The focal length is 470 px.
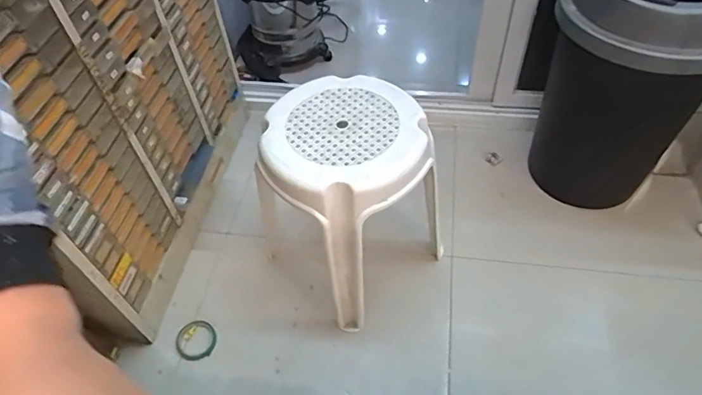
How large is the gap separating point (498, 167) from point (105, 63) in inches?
40.54

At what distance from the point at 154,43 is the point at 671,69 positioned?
1037mm

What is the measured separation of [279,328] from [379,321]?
0.778 ft

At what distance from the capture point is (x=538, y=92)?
4.424 feet

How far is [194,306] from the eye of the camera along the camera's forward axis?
1.147 metres

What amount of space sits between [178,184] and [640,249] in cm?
115.7

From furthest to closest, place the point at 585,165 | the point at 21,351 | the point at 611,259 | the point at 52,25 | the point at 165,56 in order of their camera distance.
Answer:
the point at 585,165
the point at 611,259
the point at 165,56
the point at 52,25
the point at 21,351

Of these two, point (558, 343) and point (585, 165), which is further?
point (585, 165)

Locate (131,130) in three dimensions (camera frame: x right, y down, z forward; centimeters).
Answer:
(-43.6, -13.4, 93.7)

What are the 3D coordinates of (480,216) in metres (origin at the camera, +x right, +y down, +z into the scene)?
(0.343, 0.049, 1.248)

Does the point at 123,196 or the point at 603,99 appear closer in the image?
the point at 123,196

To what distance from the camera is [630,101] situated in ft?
3.519

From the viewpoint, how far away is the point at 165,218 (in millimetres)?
1095

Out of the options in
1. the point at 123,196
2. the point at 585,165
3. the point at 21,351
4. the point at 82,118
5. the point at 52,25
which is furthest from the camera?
the point at 585,165

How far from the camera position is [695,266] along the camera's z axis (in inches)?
45.69

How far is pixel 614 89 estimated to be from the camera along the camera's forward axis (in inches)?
41.69

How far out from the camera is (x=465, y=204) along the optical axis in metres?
1.250

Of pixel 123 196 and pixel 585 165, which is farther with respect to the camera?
pixel 585 165

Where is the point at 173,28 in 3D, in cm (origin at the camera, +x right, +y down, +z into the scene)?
(-39.5, -37.6, 105.0)

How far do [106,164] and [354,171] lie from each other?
0.472 m

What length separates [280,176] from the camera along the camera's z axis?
83.0cm

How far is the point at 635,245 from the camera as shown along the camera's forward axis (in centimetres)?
118.4

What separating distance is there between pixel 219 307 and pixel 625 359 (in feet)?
3.290
